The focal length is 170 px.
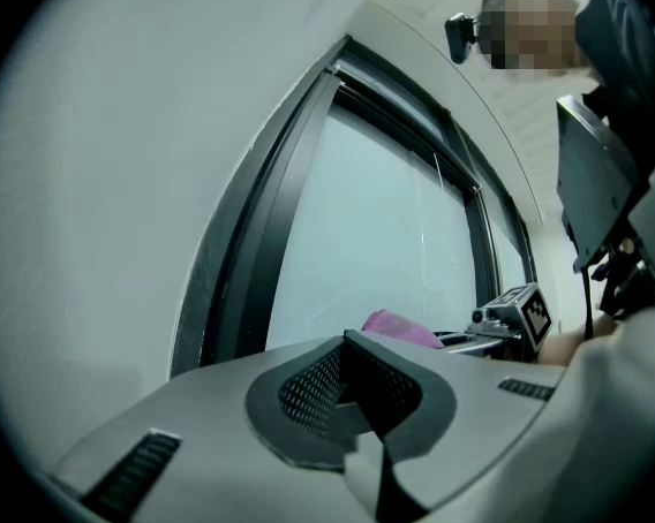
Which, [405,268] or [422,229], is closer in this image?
[405,268]

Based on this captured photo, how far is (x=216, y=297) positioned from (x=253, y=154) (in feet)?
0.63

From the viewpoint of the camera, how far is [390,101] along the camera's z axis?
0.41m

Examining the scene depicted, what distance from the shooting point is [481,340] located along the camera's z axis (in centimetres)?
15.1

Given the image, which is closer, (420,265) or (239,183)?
(239,183)

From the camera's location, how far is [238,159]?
20.0 cm

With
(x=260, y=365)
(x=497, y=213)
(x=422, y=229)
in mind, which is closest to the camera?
(x=260, y=365)

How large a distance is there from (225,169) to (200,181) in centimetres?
3.5

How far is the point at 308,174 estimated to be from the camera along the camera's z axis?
1.168 feet

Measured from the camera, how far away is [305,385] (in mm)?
72

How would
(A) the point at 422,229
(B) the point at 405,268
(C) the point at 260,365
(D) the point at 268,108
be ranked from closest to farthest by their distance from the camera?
1. (C) the point at 260,365
2. (D) the point at 268,108
3. (B) the point at 405,268
4. (A) the point at 422,229

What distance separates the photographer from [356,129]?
0.46m

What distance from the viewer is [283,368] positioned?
2.81 inches

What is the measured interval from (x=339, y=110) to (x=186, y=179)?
53.1 centimetres

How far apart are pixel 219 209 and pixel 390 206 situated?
407 millimetres

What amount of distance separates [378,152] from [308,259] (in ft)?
1.40

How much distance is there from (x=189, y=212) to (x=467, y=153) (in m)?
1.26

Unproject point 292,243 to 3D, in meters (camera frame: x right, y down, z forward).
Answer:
(-0.064, -0.032, 0.312)

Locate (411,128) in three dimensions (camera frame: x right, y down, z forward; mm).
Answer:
(297, -485, 488)

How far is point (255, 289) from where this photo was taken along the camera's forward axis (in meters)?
0.20

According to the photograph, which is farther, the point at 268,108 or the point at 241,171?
the point at 268,108

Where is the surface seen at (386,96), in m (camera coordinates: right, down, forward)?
(0.185, -0.543, 0.411)

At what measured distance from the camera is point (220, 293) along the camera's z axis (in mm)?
192
